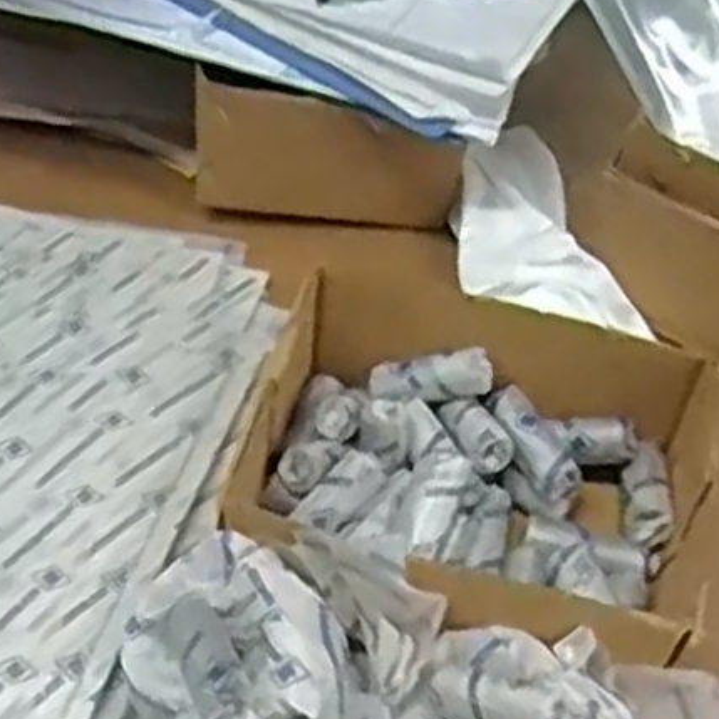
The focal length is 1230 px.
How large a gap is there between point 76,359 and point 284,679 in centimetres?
24.1

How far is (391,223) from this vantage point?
2.379 feet

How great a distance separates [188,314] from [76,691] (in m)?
0.229

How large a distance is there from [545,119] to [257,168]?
249mm

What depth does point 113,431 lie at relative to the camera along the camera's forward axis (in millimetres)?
607

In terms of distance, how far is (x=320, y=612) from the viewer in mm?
486

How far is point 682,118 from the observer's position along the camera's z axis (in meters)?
0.637

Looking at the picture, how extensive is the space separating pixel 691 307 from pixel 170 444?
292 mm

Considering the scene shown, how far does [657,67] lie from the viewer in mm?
636

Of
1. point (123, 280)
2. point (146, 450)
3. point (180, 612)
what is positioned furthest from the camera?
point (123, 280)

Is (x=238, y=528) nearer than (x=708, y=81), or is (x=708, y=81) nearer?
(x=238, y=528)

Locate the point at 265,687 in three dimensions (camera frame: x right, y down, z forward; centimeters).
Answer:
(-3.6, 12.6, 46.6)

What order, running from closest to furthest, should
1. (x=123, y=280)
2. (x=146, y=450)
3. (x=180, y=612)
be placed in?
(x=180, y=612) → (x=146, y=450) → (x=123, y=280)

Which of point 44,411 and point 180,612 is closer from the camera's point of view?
point 180,612

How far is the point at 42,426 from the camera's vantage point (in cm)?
60.4

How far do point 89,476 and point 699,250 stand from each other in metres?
0.332

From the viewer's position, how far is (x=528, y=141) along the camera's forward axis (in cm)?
78.7

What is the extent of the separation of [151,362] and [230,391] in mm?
44

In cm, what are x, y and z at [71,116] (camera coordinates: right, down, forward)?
(-17.7, -14.9, 75.3)

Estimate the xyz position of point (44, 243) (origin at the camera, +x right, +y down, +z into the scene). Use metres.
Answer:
(-0.181, -0.066, 0.699)

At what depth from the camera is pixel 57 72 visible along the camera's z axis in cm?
74.9

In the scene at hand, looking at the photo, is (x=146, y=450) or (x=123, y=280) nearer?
(x=146, y=450)

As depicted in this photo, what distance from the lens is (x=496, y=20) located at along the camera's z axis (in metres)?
0.675
